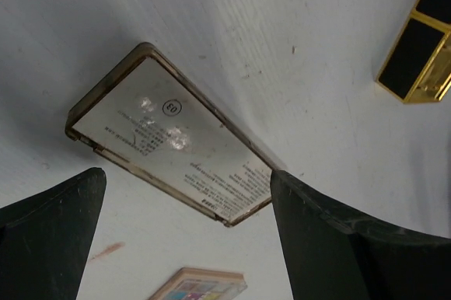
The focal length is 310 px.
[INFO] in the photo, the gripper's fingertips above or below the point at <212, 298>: above
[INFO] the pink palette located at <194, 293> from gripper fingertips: 18.2 centimeters
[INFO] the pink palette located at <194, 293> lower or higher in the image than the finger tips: lower
